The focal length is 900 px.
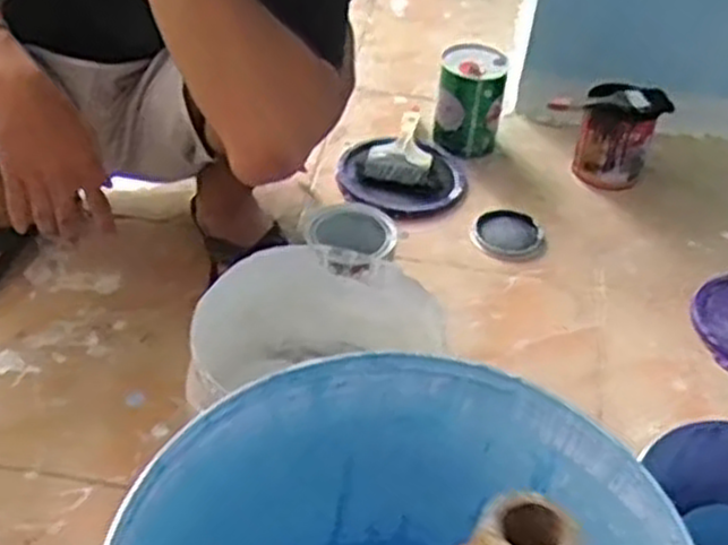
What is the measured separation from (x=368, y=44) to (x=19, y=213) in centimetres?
86.6

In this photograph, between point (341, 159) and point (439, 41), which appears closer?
point (341, 159)

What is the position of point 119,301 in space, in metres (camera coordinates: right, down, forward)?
(-0.297, 0.035, 1.104)

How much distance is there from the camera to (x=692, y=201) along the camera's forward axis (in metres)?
1.31

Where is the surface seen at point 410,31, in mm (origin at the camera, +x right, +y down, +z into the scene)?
(83, -432, 1601)

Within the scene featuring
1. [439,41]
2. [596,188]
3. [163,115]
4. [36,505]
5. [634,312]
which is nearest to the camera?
[36,505]

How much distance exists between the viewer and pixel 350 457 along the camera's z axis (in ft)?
2.03

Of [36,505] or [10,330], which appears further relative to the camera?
[10,330]

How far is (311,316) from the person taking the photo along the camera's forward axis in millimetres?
952

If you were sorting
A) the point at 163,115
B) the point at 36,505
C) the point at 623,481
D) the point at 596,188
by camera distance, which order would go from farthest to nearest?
the point at 596,188, the point at 163,115, the point at 36,505, the point at 623,481

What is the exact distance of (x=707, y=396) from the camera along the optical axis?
3.405 feet

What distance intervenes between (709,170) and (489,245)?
1.476 ft

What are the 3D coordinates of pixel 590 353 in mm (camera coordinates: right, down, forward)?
(271, 97, 1061)

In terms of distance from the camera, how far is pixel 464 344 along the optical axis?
111.9 cm

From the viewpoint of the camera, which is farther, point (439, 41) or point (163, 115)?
point (439, 41)

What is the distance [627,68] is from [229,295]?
91.4cm

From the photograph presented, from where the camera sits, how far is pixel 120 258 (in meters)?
1.11

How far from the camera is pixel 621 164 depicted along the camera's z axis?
1.28 m

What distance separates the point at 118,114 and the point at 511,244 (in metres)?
0.52

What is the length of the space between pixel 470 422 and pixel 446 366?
0.05 meters

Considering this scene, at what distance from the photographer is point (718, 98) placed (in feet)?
4.81

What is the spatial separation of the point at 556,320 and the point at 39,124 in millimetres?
667

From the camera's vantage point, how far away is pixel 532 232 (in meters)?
1.21
